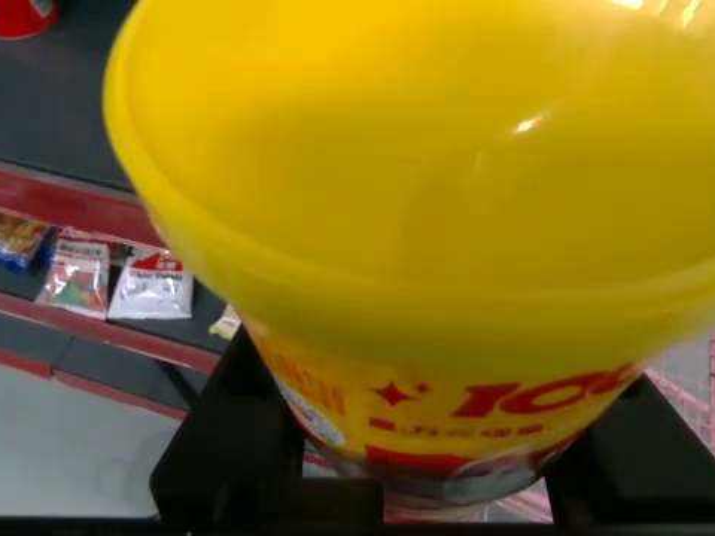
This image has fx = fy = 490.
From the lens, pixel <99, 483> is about forty-five inches away.
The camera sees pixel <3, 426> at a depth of forty-eight inches.
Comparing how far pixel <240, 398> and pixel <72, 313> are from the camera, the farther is pixel <72, 313>.
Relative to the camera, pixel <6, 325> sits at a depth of forty-nine inches.
